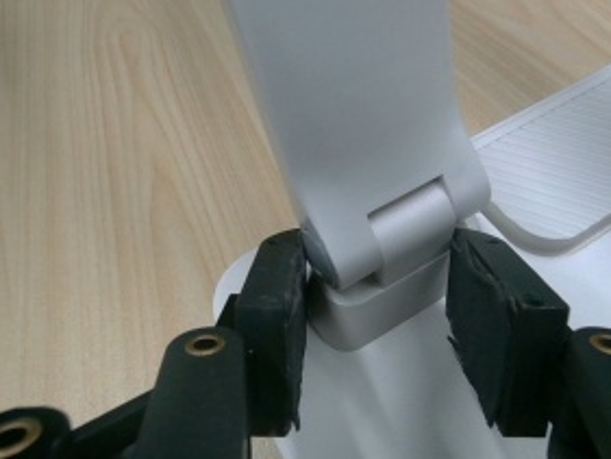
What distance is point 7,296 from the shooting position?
14.8cm

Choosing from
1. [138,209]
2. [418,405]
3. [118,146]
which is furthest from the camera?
[118,146]

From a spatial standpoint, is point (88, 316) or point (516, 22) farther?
point (516, 22)

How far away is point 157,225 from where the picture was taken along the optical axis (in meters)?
0.16

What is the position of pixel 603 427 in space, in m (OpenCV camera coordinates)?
(0.034, 0.022, 0.050)

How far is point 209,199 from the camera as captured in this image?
0.532ft

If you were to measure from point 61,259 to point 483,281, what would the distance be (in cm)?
13.3

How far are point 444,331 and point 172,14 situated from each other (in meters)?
0.21

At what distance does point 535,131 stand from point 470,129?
0.120 ft

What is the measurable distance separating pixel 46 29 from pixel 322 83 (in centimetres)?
23.0

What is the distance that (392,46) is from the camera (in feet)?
0.26

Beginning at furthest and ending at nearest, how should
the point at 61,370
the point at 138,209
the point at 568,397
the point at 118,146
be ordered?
the point at 118,146 → the point at 138,209 → the point at 61,370 → the point at 568,397

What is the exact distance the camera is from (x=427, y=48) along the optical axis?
8.0 cm

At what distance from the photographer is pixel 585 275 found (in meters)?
0.11

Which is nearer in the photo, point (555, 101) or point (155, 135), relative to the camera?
point (555, 101)

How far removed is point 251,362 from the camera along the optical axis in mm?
68

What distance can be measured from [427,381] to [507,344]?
0.04 meters

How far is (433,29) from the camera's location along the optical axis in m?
0.08

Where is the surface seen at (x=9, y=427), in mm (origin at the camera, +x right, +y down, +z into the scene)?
(-34, 23, 56)

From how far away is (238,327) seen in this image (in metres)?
0.07

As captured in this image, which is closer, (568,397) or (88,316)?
(568,397)

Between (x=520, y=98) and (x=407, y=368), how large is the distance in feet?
0.40

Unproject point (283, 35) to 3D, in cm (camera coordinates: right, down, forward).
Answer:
(-0.3, -2.9, 7.2)
